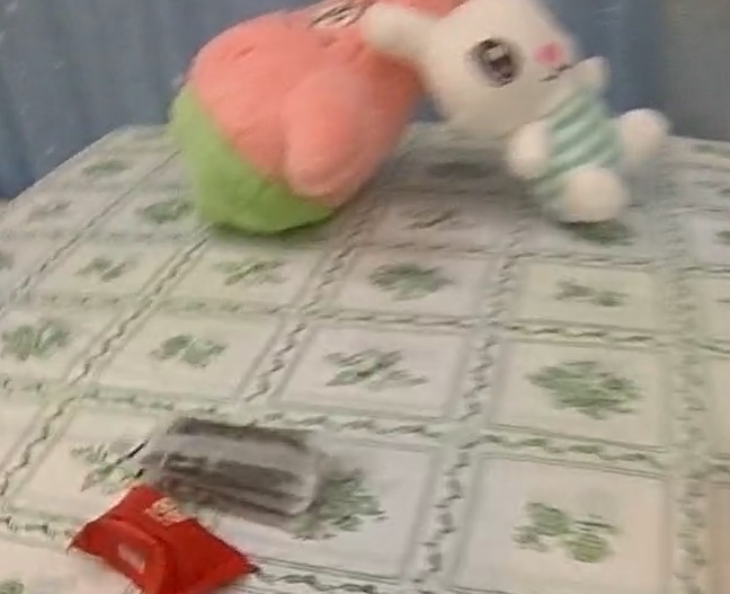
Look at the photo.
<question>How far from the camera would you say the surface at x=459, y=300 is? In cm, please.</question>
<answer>45.5</answer>
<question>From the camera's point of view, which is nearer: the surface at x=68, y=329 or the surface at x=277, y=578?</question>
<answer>surface at x=277, y=578</answer>
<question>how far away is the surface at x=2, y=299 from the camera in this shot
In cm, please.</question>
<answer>50.9</answer>
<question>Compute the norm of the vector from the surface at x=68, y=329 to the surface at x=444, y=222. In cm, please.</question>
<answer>24.6</answer>
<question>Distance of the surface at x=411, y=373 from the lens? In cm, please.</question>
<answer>40.2</answer>
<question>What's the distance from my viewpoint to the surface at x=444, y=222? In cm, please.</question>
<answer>55.1</answer>
